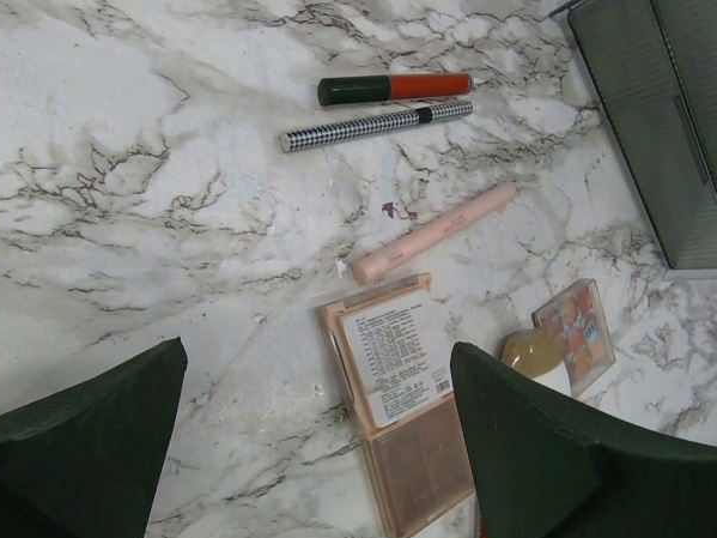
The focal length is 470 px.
If the picture were mirrored horizontally, on which side of the peach palette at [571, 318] would the red tube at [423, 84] show up, left or right?

Right

Taking x as the pixel column, increasing rightward, which object would argmax over x return: the red tube or the peach palette?

The peach palette

If the picture were flipped upside down, would the peach palette be below the red tube?

No

